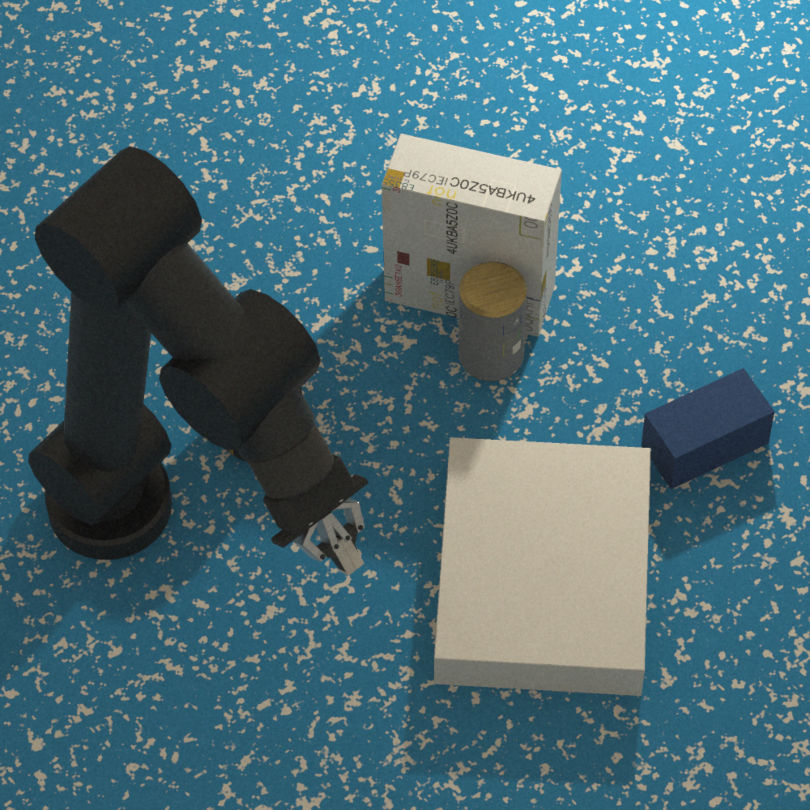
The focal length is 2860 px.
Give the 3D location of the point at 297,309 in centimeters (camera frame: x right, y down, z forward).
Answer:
(-11.0, -9.7, 292.5)

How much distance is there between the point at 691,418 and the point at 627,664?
0.274 meters

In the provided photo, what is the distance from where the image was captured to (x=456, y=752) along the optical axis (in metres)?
2.656

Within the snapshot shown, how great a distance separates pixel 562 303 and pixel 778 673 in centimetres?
46.5

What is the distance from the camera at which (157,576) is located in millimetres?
2760

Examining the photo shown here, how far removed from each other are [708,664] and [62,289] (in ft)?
2.533

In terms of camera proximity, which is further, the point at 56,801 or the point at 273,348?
the point at 56,801

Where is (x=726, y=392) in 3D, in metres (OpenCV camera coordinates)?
(0.314, -0.012, 2.796)

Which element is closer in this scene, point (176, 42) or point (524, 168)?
point (524, 168)

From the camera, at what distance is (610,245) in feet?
9.726

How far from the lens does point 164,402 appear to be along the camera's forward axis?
2.867 meters

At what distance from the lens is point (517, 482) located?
275.1 centimetres

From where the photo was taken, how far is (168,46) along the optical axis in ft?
10.211

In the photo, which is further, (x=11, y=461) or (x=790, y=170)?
(x=790, y=170)

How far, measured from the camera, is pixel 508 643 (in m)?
2.657

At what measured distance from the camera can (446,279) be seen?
286.5cm

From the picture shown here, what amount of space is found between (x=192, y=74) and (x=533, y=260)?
0.510 meters
